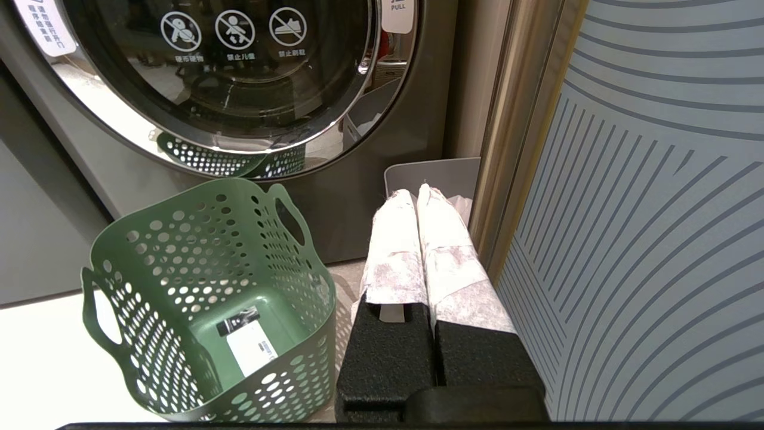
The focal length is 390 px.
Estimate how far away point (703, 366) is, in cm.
20.3
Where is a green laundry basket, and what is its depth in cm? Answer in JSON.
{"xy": [200, 258], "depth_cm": 76.4}
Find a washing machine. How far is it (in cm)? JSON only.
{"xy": [285, 91], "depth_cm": 62.3}
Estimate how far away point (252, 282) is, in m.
0.859
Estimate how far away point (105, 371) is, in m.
0.764
